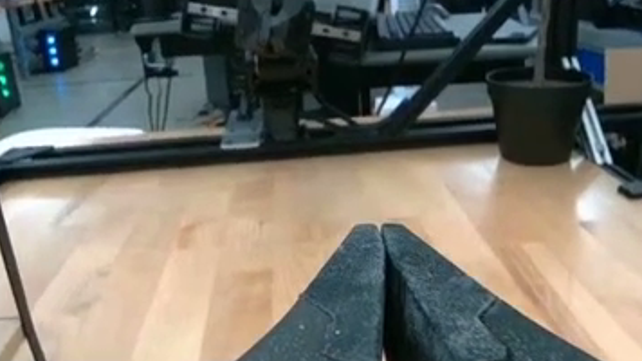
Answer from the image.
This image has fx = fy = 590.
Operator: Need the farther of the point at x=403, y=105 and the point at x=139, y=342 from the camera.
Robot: the point at x=403, y=105
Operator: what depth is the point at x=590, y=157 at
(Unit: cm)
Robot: 68.8 centimeters
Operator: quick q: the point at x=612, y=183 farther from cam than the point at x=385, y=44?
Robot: no
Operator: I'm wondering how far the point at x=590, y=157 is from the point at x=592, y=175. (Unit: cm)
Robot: 5.8 centimeters
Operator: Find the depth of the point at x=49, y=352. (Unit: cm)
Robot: 40.5 centimeters
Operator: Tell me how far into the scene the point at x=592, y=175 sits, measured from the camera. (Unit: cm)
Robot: 63.9 centimeters
